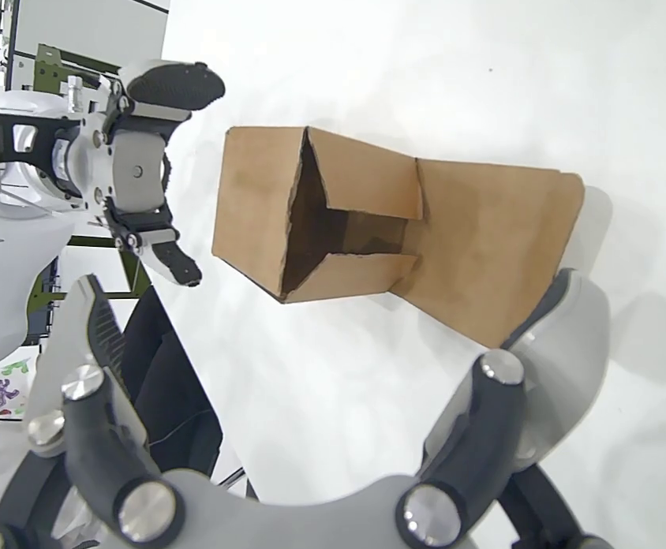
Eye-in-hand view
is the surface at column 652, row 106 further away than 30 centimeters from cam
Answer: No
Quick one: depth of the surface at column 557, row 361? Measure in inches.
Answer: I'd estimate 3.4 inches.
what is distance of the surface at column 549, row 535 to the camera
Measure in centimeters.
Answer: I'd say 7.6 centimeters.
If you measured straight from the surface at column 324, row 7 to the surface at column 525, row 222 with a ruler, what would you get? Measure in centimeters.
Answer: My estimate is 23.1 centimeters.
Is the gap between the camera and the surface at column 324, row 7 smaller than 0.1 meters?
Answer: No
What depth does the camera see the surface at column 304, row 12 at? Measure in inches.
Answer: 11.4 inches, roughly.
